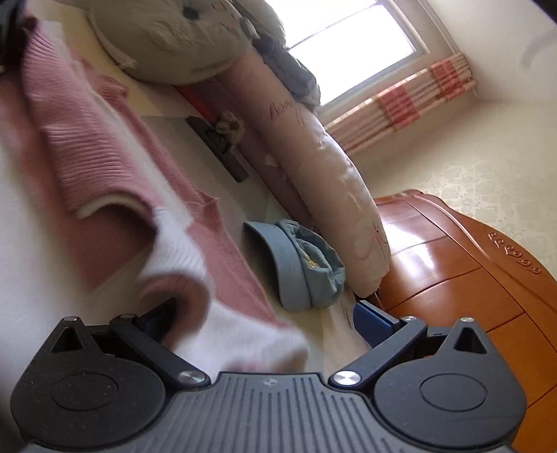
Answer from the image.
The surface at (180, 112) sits 16.5 inches from the camera.
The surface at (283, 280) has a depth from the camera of 12.9 inches.
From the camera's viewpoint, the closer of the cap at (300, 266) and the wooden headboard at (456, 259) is the cap.
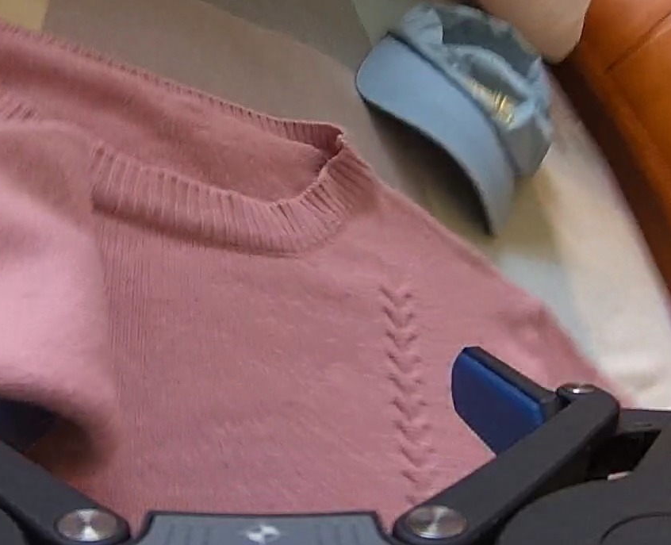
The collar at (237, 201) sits 9.2 inches from the camera.
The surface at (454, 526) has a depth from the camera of 2.6 inches.
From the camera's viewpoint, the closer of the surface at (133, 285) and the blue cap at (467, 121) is the surface at (133, 285).
